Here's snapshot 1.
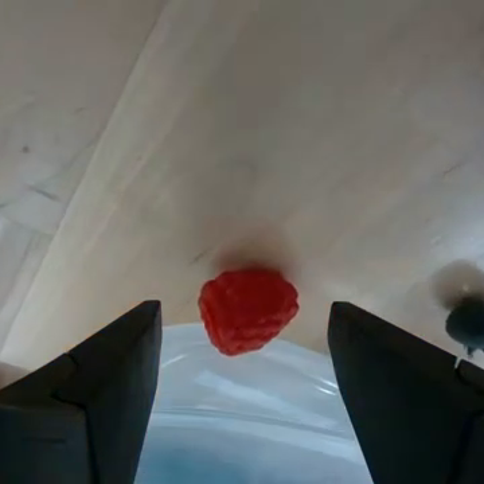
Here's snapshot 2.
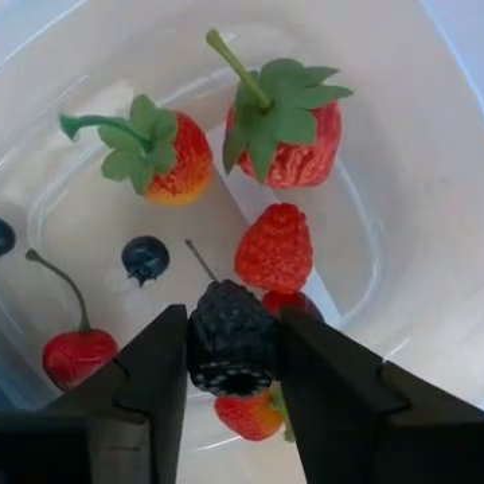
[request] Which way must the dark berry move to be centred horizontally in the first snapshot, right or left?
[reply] Left.
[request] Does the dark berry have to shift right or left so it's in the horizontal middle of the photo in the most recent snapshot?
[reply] Right.
